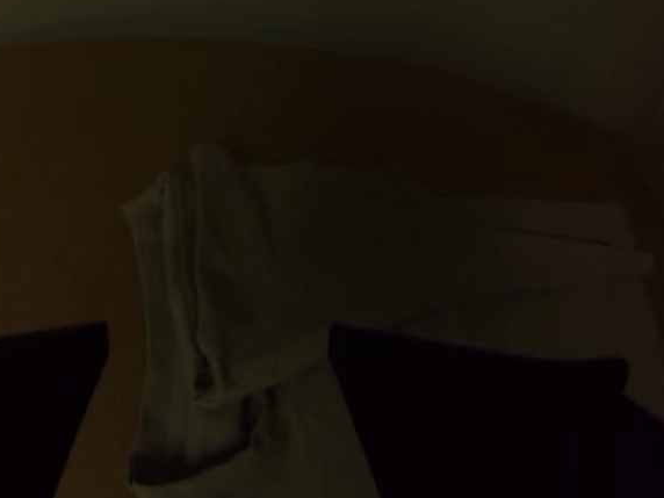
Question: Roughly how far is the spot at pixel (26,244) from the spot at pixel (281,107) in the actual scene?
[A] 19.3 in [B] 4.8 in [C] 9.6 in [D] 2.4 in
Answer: C

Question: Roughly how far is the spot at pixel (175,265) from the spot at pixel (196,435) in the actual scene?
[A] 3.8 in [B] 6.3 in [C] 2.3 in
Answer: A

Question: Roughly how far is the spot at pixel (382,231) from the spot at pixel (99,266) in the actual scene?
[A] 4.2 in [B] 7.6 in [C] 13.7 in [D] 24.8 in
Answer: B

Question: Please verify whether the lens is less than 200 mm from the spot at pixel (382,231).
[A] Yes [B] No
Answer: B

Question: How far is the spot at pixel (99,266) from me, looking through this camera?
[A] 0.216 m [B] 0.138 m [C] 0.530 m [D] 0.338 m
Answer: A

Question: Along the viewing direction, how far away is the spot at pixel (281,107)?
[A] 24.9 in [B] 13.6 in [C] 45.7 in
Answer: B

